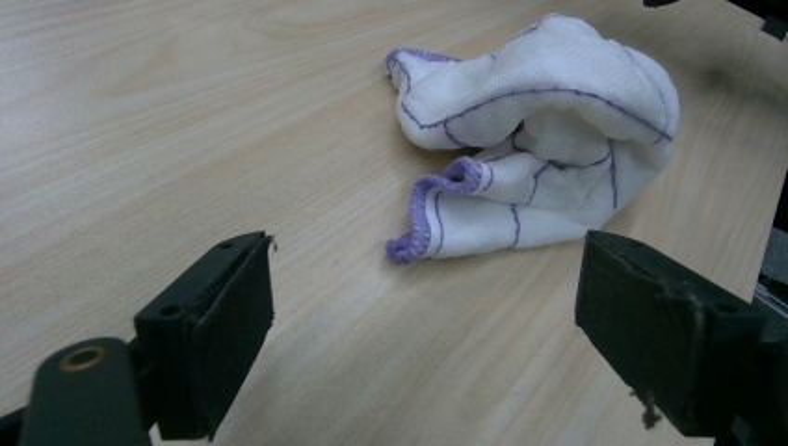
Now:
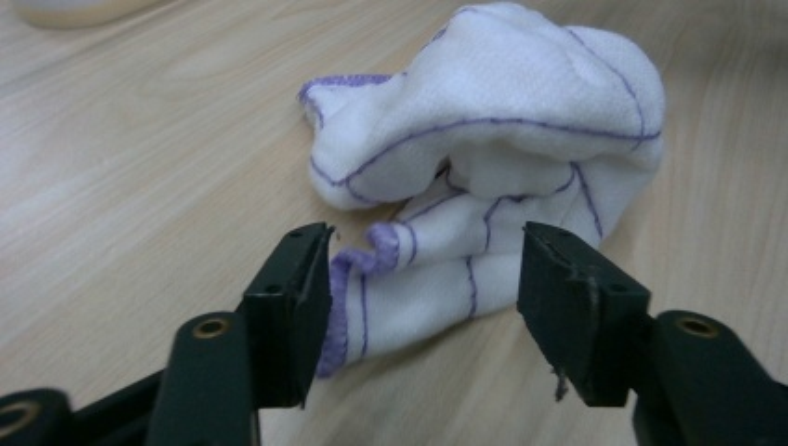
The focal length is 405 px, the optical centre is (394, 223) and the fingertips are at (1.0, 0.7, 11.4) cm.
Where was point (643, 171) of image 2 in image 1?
[652, 168]
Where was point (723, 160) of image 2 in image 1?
[704, 183]
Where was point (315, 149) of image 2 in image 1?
[408, 99]
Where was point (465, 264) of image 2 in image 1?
[511, 209]
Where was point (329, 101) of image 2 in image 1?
[414, 67]
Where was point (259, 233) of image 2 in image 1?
[349, 155]
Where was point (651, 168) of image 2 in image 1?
[659, 165]
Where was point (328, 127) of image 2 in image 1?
[421, 84]
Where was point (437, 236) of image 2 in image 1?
[507, 176]
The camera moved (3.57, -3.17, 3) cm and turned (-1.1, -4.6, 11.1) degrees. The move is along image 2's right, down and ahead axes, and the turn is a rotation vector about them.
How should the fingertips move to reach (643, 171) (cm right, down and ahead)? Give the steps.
Match in image 1: (652, 168)
Lens distortion: small
With the camera's turn undone = (652, 168) rotated by (1.1, 4.6, -11.1) degrees = (684, 102)
Parallax in y = 102 - 171 = -69 px
Pixels from centre = 102 - 223 = -121 px
Depth = (focal length * move down - pixels from centre * move ahead) / parallax = (405 * (-3.17) - (-121) * 3) / (-69) = (-1283.85 - (-363)) / (-69) = -920.85 / (-69) = 13.3 cm
Right of the camera = (x - centre x) * depth / focal length = (643 - 394) * 13.3 / 405 = 8.2 cm
Down from the camera = (y - centre y) * depth / focal length = (171 - 223) * 13.3 / 405 = -1.7 cm
Offset = (right, down, depth) - fingertips = (8.2, -1.7, 13.3) - (1.0, 0.7, 11.4) = (7.2, -2.4, 1.9) cm
If I closed now, would that point be between the fingertips? no
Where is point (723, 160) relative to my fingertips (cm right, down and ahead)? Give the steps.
Match in image 1: (704, 183)
Lens distortion: small
With the camera's turn undone = (704, 183) rotated by (1.1, 4.6, -11.1) degrees = (744, 106)
Parallax in y = 106 - 160 = -54 px
Pixels from centre = 106 - 223 = -117 px
Depth = (focal length * move down - pixels from centre * move ahead) / parallax = (405 * (-3.17) - (-117) * 3) / (-54) = (-1283.85 - (-351)) / (-54) = -932.85 / (-54) = 17.3 cm
Right of the camera ~ 14.3 cm
Down from the camera ~ -2.7 cm
Offset = (right, down, depth) - fingertips = (14.3, -2.7, 17.3) - (1.0, 0.7, 11.4) = (13.3, -3.4, 5.9) cm
If I closed now, would that point be between the fingertips? no
